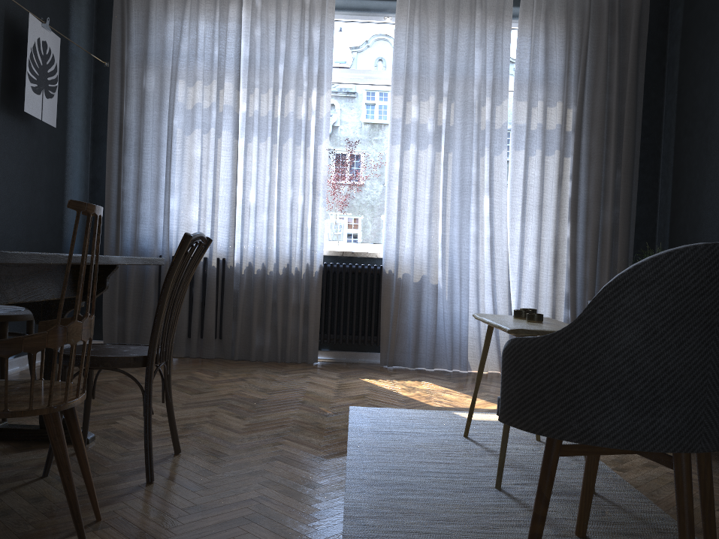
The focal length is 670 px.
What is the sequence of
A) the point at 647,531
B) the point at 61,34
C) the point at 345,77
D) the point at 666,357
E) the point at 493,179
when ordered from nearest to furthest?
the point at 666,357, the point at 647,531, the point at 61,34, the point at 493,179, the point at 345,77

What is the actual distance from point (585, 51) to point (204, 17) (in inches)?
108

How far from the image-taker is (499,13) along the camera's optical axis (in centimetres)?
481

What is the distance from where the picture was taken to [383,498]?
2071 mm

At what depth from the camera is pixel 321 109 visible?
15.8 feet

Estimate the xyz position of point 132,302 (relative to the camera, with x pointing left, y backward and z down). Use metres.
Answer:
(1.66, -4.86, 0.24)

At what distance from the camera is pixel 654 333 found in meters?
1.40

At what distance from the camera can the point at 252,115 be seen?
482 centimetres

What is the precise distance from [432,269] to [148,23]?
107 inches

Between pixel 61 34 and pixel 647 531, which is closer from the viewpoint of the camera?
pixel 647 531

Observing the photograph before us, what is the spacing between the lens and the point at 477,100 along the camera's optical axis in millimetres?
4842

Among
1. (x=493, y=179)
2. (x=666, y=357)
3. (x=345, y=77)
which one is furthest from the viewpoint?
(x=345, y=77)

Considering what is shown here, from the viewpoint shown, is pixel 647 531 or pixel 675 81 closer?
pixel 647 531

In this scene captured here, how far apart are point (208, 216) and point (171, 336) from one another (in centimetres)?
264

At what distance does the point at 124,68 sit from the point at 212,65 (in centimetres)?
63

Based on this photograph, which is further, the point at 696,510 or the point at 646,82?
the point at 646,82

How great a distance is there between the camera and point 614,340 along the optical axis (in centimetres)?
143

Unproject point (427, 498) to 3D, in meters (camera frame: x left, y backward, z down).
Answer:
(-0.22, -2.09, 0.72)

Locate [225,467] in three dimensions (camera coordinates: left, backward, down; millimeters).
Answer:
(469, -2322, 695)

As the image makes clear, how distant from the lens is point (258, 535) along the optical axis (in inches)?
68.9

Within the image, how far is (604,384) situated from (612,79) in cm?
398

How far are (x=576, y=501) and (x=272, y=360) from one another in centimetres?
306

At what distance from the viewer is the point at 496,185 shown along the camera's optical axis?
4.80 meters
